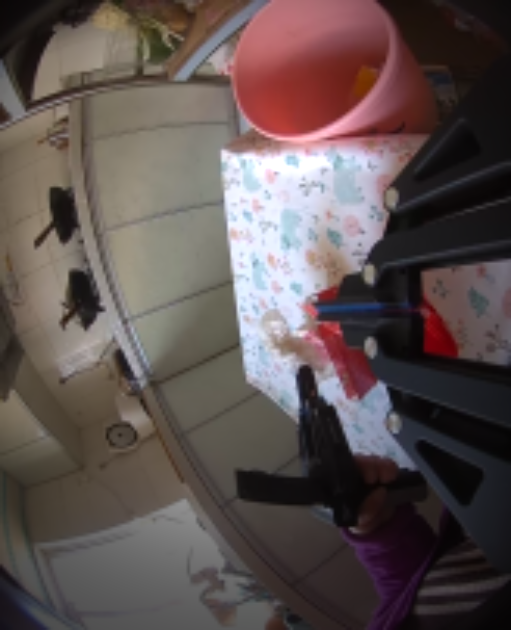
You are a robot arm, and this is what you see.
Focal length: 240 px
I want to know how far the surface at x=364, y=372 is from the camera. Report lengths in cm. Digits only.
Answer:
27.4
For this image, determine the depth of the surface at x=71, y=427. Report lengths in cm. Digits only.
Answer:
132.0
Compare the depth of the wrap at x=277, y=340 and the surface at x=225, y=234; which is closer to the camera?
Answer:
wrap at x=277, y=340
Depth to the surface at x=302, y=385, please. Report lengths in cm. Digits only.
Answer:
26.3
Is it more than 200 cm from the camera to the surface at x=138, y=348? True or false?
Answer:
False
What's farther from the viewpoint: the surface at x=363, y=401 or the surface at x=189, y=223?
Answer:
surface at x=189, y=223
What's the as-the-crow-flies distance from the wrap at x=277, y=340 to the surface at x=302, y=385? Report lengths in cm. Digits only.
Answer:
5.9
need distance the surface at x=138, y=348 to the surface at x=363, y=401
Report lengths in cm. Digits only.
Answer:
102.5
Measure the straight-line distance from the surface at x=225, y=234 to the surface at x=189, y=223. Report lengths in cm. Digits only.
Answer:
19.4
